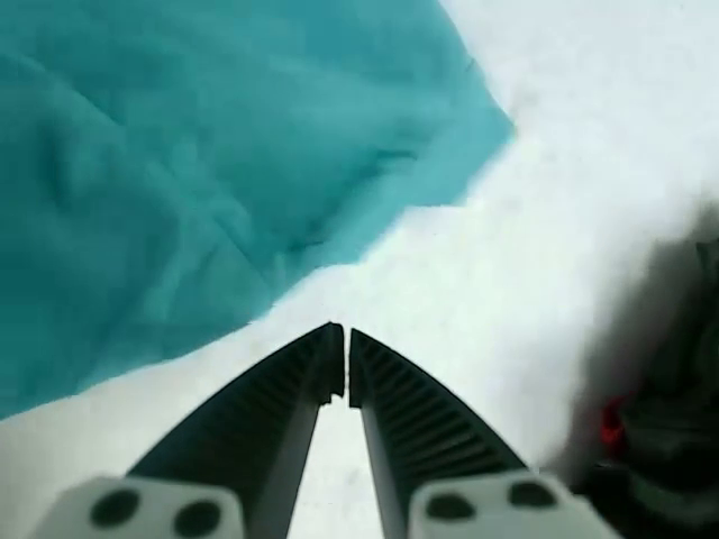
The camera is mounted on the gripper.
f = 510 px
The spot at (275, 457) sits 9cm from the camera.
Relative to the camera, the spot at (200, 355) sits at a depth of 16cm.
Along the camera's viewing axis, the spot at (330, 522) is 18cm out.
